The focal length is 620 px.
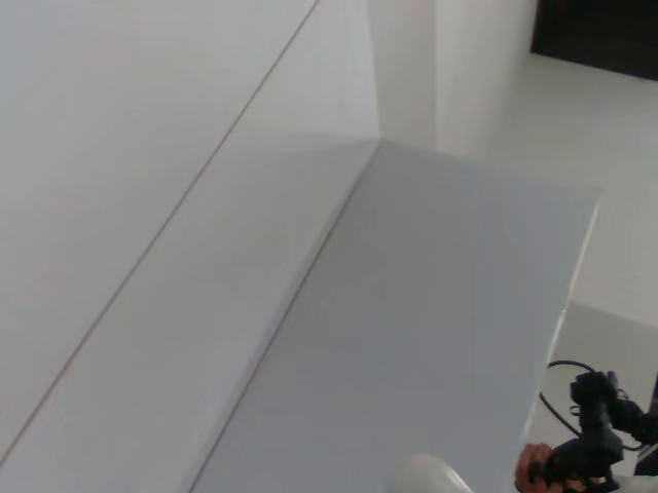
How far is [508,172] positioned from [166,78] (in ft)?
2.092

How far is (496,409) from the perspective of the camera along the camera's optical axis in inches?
32.79

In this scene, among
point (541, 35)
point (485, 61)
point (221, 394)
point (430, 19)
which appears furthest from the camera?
point (541, 35)

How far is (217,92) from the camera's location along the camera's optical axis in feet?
2.076

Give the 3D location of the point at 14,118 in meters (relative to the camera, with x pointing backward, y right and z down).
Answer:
(-0.432, -0.210, -0.090)

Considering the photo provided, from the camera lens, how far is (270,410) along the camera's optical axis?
0.884 m

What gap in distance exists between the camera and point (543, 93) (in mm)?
2275

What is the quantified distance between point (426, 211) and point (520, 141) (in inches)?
52.24

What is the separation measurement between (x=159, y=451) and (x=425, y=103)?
3.002ft

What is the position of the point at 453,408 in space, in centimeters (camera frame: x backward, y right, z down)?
(-84.2, 17.6, 21.3)

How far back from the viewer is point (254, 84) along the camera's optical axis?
69.0 centimetres

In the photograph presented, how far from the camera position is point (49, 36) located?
437mm

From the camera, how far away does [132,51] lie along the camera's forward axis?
1.678ft

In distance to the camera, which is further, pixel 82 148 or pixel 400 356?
pixel 400 356

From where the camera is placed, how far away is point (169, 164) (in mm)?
598

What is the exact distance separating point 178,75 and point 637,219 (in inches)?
69.79

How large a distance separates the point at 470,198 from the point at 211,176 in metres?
0.491

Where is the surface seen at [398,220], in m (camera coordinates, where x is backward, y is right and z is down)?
(-1.005, 0.123, -0.047)

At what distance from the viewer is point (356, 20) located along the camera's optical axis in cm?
87.7

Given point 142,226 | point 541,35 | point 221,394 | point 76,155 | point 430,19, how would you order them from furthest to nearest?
point 541,35 > point 430,19 > point 221,394 > point 142,226 > point 76,155

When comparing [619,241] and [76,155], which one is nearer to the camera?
[76,155]

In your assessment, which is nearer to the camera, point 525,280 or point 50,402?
point 50,402

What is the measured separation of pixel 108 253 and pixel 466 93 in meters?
1.299
